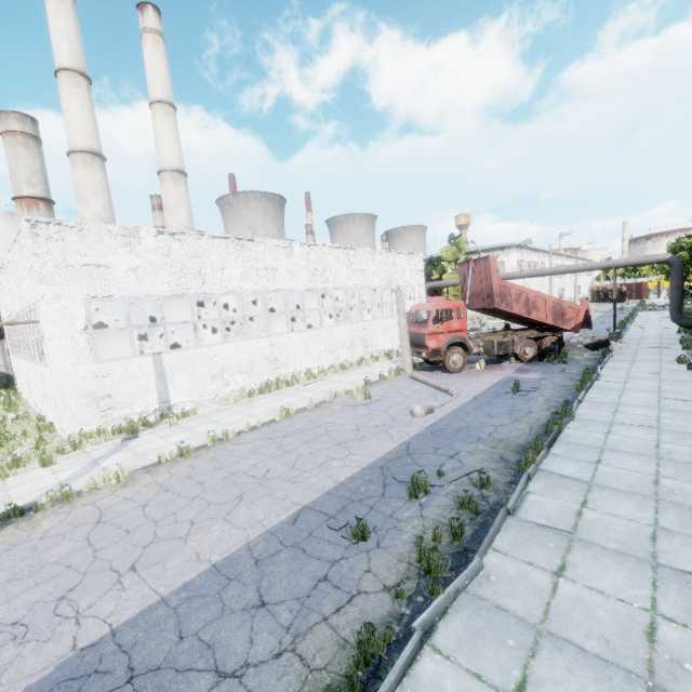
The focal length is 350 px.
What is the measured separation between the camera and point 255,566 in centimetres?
565

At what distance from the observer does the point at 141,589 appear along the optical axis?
5371mm

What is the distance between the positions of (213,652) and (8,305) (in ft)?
80.2

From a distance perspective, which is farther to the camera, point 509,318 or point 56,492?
point 509,318

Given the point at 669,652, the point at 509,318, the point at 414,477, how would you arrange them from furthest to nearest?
the point at 509,318
the point at 414,477
the point at 669,652

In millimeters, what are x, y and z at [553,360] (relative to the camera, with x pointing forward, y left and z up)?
(18234, -10912, -769)

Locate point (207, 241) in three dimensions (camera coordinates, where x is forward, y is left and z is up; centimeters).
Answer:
(1627, 653, 491)

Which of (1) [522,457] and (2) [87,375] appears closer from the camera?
(1) [522,457]

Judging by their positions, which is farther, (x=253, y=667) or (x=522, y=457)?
(x=522, y=457)

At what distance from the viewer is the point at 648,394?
12148mm

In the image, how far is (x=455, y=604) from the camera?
461 cm

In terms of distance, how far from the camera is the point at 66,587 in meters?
5.56

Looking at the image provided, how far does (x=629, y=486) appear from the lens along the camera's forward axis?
6883 mm

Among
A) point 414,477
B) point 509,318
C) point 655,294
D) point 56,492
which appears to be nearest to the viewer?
point 414,477

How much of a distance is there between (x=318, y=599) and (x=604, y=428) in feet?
29.7

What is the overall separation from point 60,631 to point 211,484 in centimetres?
385

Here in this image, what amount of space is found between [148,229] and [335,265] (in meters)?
11.2

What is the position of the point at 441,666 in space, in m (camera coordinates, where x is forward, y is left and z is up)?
(3.86, -1.07, -3.58)

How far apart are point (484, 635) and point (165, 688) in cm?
373

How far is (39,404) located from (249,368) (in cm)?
1010

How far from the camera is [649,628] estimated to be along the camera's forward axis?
4062 mm

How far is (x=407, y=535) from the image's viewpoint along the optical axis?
6.04 metres

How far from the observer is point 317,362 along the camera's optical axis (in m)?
21.6
